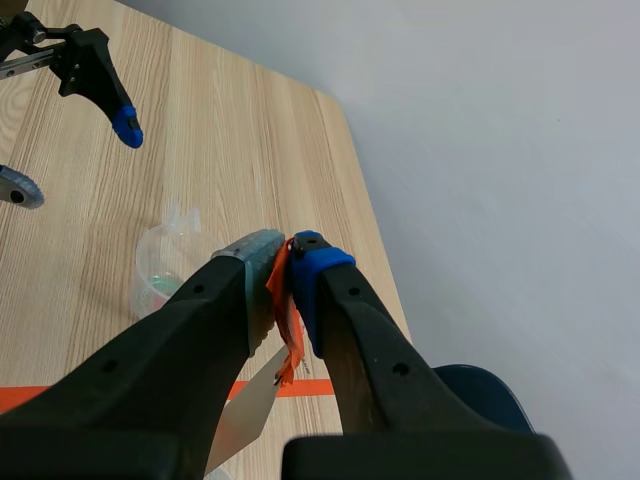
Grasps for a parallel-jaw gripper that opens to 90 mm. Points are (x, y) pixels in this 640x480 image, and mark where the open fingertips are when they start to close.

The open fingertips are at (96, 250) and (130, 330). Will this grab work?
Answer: No

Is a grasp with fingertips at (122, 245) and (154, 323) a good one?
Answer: Yes

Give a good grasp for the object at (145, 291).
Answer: [[119, 286], [150, 280]]

